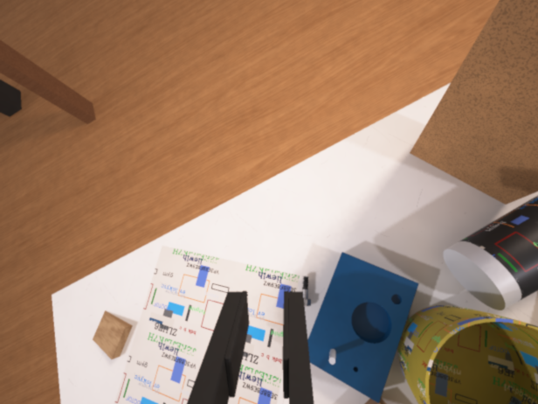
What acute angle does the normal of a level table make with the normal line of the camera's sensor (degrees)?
~23°
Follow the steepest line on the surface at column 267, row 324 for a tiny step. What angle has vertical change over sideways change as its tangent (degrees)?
~0°
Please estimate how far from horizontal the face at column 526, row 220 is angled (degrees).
~45°
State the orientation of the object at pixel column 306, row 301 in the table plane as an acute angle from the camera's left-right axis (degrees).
~85°
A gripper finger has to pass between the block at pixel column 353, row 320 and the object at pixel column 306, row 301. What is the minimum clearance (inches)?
~0.4 inches
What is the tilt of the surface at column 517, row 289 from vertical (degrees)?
~56°
